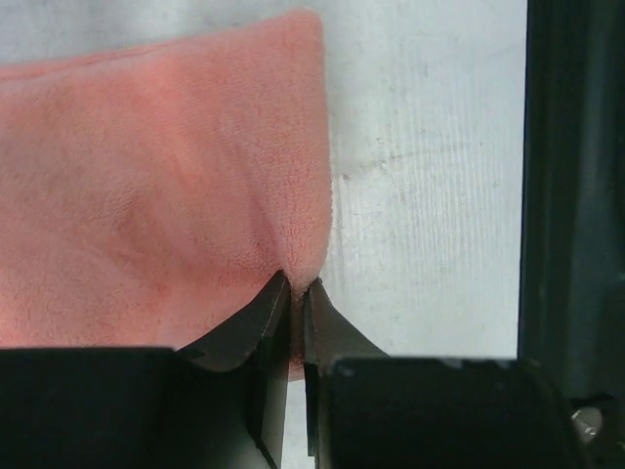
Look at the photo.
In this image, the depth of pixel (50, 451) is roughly 1.1 inches.
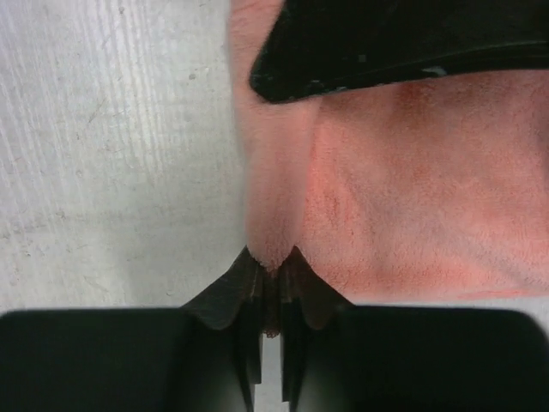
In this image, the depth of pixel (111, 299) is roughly 6.3 inches.
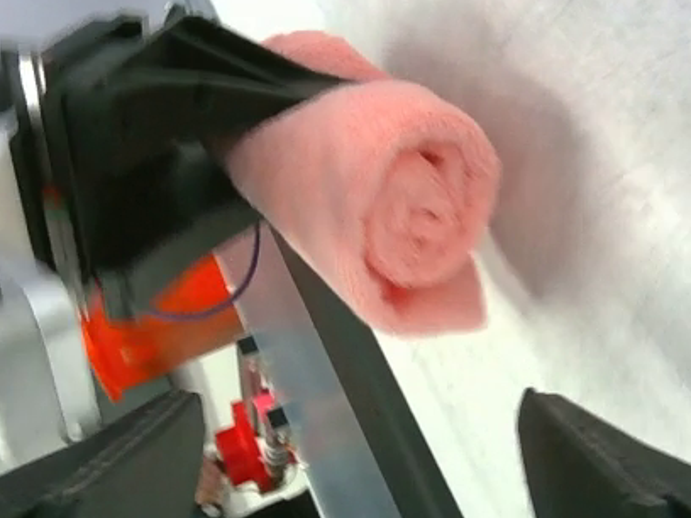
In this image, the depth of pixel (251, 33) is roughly 19.7 inches.
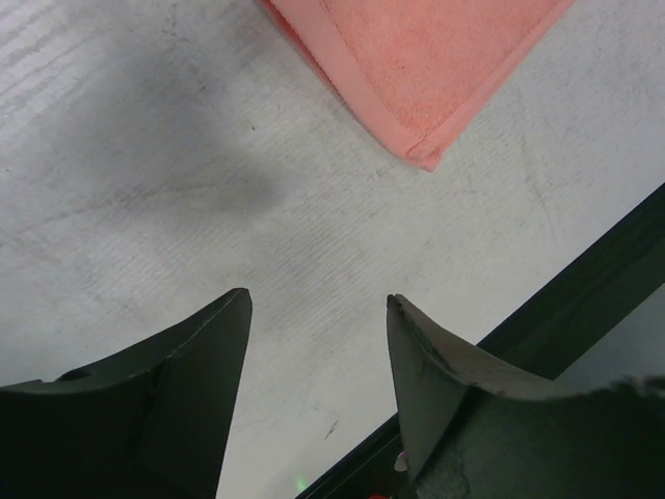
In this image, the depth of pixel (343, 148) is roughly 8.0 inches.
